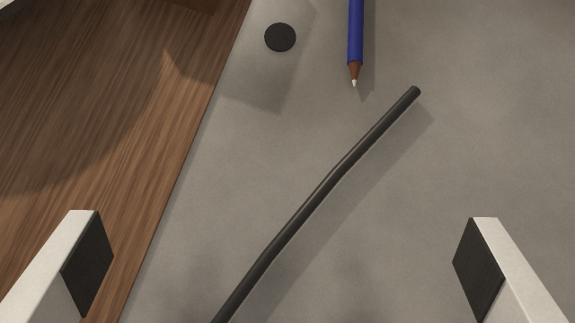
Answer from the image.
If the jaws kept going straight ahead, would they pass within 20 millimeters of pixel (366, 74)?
No.

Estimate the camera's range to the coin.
In camera coordinates, the coin has a depth of 222 millimeters.

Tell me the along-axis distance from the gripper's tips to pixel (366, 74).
Along where the gripper points, the separation between its tips and pixel (366, 74) is 128 millimeters.

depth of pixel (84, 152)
By my estimate, pixel (84, 152) is 202 millimeters from the camera.

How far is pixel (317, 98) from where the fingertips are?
Distance from the fingertips to pixel (317, 98): 118 millimeters.

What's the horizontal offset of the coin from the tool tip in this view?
Taken left-right from the claw, the coin is located 4 millimeters left.

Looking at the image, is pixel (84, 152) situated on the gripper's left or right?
With respect to the fingers, pixel (84, 152) is located on the left.

